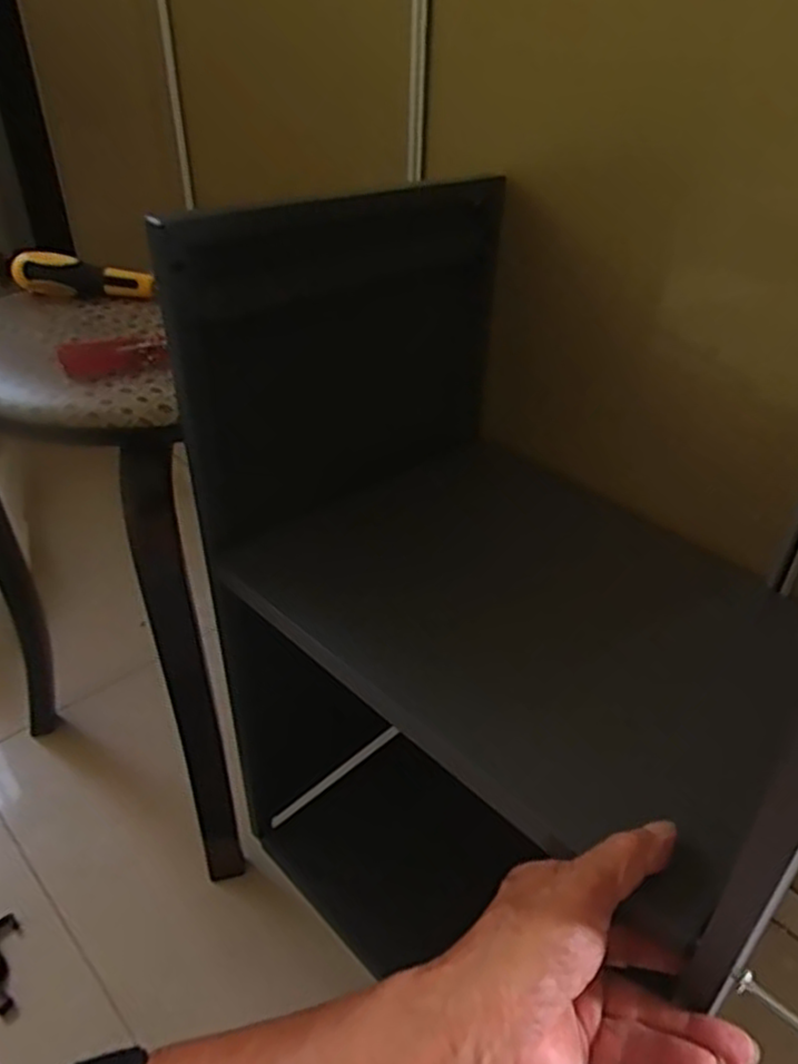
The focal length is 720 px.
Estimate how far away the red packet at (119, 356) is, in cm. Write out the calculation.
Opposite edges: (59, 363), (168, 355)
Physical size parallel to the image plane ≈ 7.6 cm
Apparent size = √((168 - 59)² + (363 - 355)²) = 109 px
Depth = focal length × physical size / apparent size = 720 × 7.6 / 109 = 50.2 cm
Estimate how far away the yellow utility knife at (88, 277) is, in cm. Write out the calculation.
Opposite edges: (8, 269), (154, 288)
Physical size parallel to the image plane ≈ 12.3 cm
Apparent size = √((154 - 8)² + (288 - 269)²) = 147 px
Depth = focal length × physical size / apparent size = 720 × 12.3 / 147 = 60.2 cm
